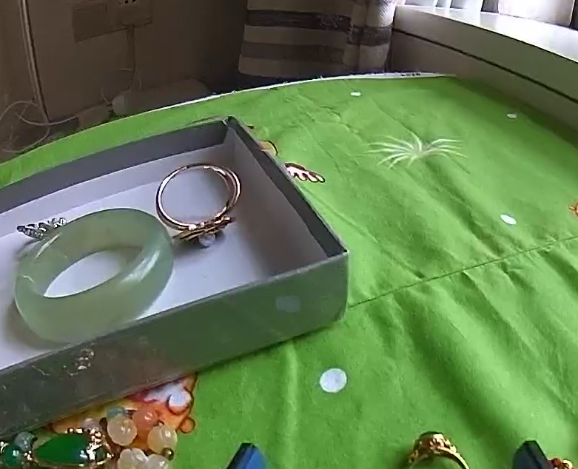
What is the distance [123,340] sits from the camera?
13.7 centimetres

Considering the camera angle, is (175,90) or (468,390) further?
(175,90)

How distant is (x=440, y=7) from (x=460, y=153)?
459 millimetres

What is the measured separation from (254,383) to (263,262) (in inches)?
2.57

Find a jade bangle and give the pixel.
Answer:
[96,272]

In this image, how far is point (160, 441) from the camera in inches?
5.23

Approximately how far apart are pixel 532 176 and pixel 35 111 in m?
0.97

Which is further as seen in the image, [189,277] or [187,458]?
[189,277]

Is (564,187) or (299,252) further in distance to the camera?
(564,187)

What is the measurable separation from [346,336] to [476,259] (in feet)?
0.26

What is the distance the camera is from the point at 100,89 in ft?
3.18

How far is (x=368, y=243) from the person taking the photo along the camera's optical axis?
222 mm

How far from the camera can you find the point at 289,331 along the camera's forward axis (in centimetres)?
16.6

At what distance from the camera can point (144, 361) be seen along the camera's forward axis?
14.5 cm

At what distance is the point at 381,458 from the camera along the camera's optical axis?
129mm

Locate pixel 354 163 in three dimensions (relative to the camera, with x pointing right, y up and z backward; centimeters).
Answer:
(4.1, 4.7, -29.6)

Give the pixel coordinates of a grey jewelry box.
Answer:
(272, 322)

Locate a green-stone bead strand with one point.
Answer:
[72,453]

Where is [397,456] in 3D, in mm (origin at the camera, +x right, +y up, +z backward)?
(33, -70, -129)

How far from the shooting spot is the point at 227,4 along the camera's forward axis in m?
0.98
